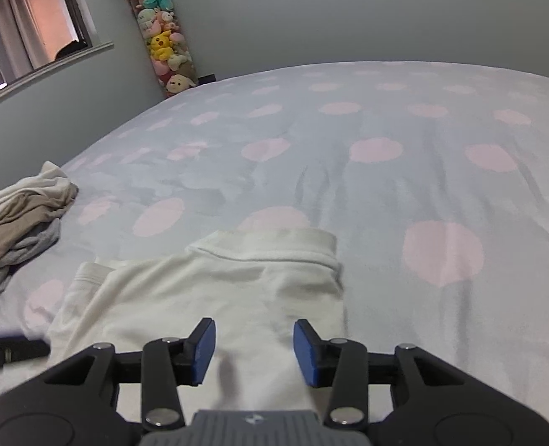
Question: Determine whether the white garment seen at column 228, row 288 is located at a distance greater than 40 cm from the camera. Answer yes or no.
Answer: No.

Question: Tell me the distance from the viewpoint to the bed seen at column 450, row 170.
Answer: The depth is 28.5 cm.

Question: Tell me the distance from the camera to the spot at column 291, row 220.
Answer: Roughly 27.3 cm.

Question: If I'm looking through this camera, how far away is the spot at column 482, row 361?
Answer: Depth: 13.4 cm.

Question: Where along the depth axis is the spot at column 187, row 20, counting from the camera?
Answer: Roughly 188.1 cm from the viewpoint.

Question: What is the distance between the camera and the spot at column 462, row 240?
Answer: Looks like 20.7 cm.

Question: Estimate how far from the lens the spot at column 66, row 134 is.
Answer: Maybe 148.1 cm.

Question: Guess how far the spot at column 219, row 370 is from the lens.
Answer: Looks like 15.4 cm.

